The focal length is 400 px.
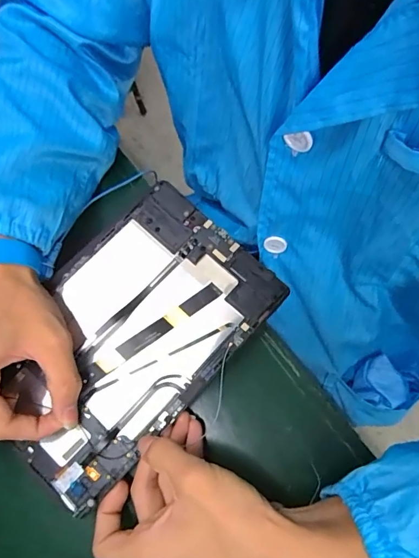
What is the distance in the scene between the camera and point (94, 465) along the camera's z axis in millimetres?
298

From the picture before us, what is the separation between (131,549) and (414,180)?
0.941 feet

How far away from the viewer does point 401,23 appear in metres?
0.175

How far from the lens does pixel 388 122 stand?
0.209m

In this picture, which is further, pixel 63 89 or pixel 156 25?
pixel 63 89

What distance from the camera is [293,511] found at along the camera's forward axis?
0.852 feet

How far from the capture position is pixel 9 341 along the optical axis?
0.915 ft

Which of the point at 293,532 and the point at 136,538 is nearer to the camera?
the point at 293,532

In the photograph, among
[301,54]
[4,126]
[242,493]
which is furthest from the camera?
[4,126]

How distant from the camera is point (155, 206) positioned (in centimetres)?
35.7

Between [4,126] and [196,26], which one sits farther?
[4,126]

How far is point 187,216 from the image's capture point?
1.163ft

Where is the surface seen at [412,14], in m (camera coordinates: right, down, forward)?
(0.082, -0.106, 0.170)

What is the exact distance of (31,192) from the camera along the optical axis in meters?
0.321

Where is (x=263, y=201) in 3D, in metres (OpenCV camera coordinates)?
(0.042, -0.059, 0.318)

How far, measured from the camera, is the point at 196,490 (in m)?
0.245

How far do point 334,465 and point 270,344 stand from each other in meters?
0.111

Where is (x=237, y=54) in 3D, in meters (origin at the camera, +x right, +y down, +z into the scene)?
(0.018, -0.143, 0.270)

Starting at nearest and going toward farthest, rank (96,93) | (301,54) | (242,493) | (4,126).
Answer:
(301,54)
(242,493)
(4,126)
(96,93)

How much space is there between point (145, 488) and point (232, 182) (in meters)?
0.266

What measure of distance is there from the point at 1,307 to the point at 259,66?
0.235 metres

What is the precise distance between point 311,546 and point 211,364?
0.141 m

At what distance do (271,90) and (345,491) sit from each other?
10.40 inches
